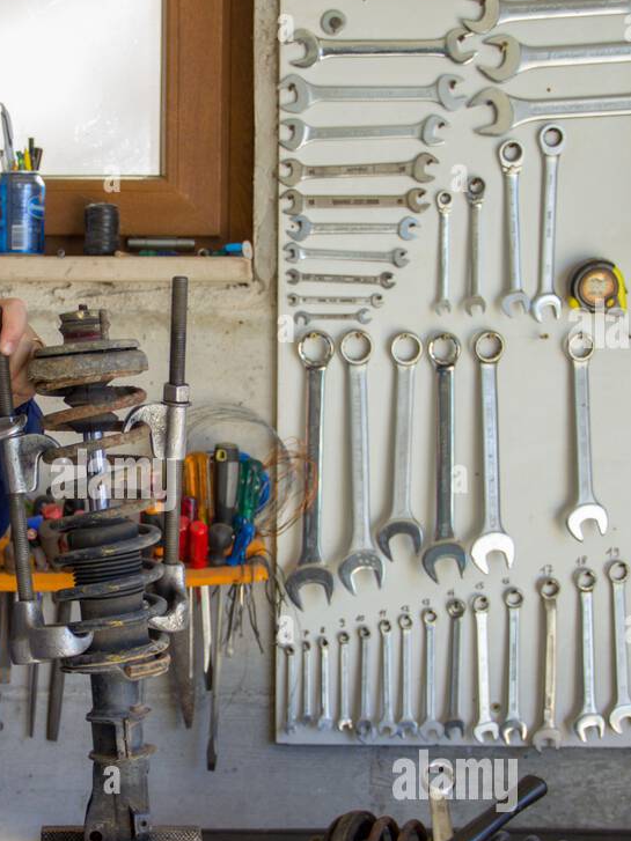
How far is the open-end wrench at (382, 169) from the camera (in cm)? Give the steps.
Edges: (278, 167), (437, 164)
Real span across the view ≈ 31.4 cm
Span in pixels = √((437 - 278)² + (167 - 164)²) = 159 px
Focal length ≈ 1430 px
Distance = focal length × real span / span in pixels = 1430 × 31.4 / 159 = 282.4 cm
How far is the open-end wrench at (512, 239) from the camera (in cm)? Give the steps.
Edges: (512, 139), (514, 315)
Real span across the view ≈ 34.6 cm
Span in pixels = √((514 - 512)² + (315 - 139)²) = 176 px
Distance = focal length × real span / span in pixels = 1430 × 34.6 / 176 = 281.1 cm
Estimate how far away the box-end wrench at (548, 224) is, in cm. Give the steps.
Edges: (549, 124), (546, 321)
Real span across the view ≈ 38.6 cm
Span in pixels = √((549 - 546)² + (321 - 124)²) = 197 px
Distance = focal length × real span / span in pixels = 1430 × 38.6 / 197 = 280.2 cm
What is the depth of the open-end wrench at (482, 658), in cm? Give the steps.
Edges: (485, 595), (485, 743)
Real span across the view ≈ 29.5 cm
Span in pixels = 743 - 595 = 148 px
Distance = focal length × real span / span in pixels = 1430 × 29.5 / 148 = 285.0 cm
